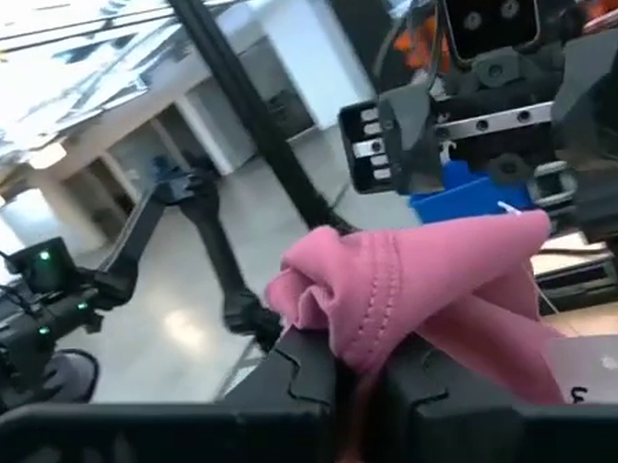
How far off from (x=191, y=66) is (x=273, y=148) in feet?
17.11

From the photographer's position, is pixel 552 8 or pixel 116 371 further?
pixel 116 371

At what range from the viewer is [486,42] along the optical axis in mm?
252

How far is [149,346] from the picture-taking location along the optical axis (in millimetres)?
3828

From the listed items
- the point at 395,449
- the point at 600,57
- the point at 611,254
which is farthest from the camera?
the point at 611,254

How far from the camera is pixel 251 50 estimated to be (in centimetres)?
533.9

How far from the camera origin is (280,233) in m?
4.35

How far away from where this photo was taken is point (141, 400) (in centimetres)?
307.5

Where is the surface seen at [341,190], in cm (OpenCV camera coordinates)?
(30.8, -39.4, 436.6)

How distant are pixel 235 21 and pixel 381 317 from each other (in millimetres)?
5730

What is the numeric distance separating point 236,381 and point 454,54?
2.68 m

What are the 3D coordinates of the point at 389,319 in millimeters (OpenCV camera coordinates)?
(14, 15, 79)

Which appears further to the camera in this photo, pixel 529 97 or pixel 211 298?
pixel 211 298

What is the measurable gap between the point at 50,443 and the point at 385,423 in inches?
2.01

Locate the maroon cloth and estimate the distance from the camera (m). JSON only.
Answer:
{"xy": [363, 305], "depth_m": 0.080}

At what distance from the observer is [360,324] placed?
0.08 metres

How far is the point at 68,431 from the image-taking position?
34 mm

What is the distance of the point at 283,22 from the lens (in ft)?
17.10
